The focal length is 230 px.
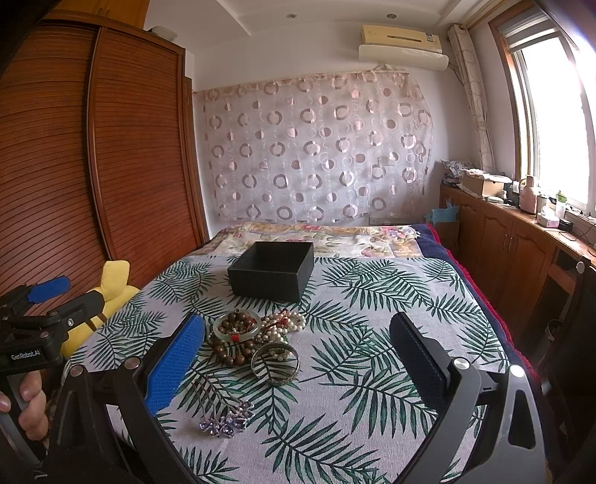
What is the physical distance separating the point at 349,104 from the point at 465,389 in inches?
88.86

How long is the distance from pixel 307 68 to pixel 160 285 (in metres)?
2.246

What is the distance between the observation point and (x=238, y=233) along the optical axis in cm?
148.6

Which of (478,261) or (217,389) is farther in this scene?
(478,261)

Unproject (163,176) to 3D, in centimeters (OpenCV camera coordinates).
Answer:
(-75.8, -42.3, 109.5)

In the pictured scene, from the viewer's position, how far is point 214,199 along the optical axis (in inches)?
92.41

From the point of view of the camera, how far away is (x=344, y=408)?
19.5 cm

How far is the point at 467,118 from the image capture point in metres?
1.536

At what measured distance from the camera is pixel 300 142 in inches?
78.47

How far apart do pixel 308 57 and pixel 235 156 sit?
4.194 ft

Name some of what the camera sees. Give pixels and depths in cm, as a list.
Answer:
- bedspread (373, 372): 23.2 cm

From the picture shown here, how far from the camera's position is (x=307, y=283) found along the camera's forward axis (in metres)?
0.419

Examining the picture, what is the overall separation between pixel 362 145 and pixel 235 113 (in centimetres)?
128.1

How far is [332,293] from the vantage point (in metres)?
0.392

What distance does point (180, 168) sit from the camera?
4.058ft

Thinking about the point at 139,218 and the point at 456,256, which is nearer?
the point at 139,218

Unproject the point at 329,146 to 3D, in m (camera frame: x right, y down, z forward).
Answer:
(0.303, -0.978, 1.966)

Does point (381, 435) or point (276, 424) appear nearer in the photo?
point (381, 435)
